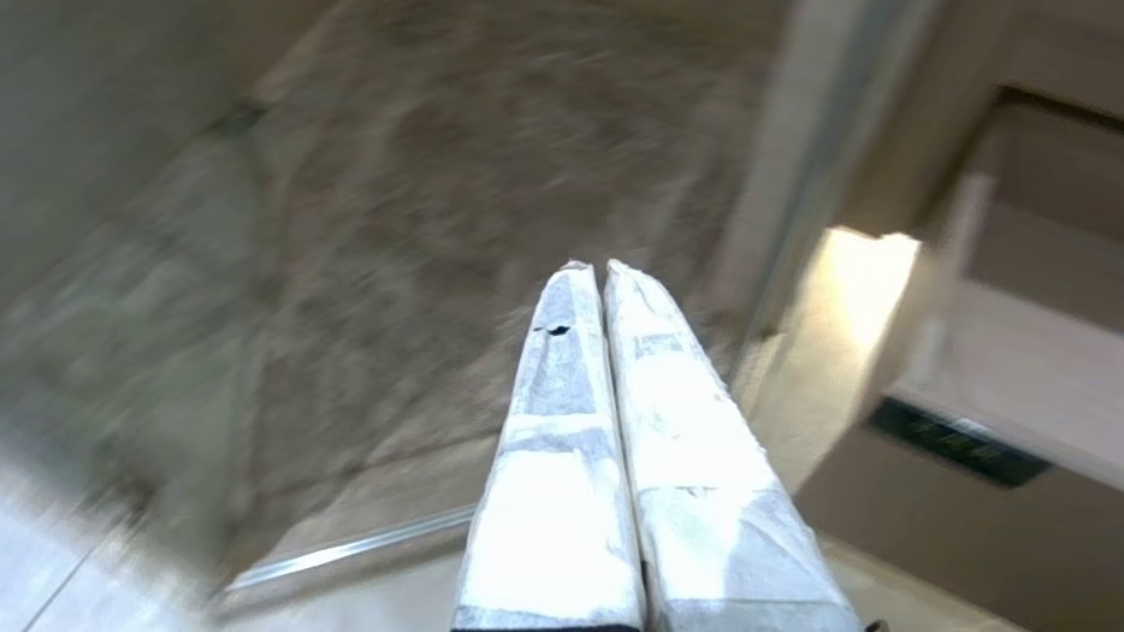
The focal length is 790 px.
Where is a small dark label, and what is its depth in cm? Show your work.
Location: (954, 438)
Edge pixels: (879, 405), (1034, 476)
Span in pixels = √((1034 − 879)² + (476 − 405)²) = 170 px
Real span ≈ 9.5 cm
Depth = focal length × real span / span in pixels = 790 × 9.5 / 170 = 44.1 cm
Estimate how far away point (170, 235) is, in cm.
101.4
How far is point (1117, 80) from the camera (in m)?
0.578
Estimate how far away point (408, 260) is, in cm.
99.7
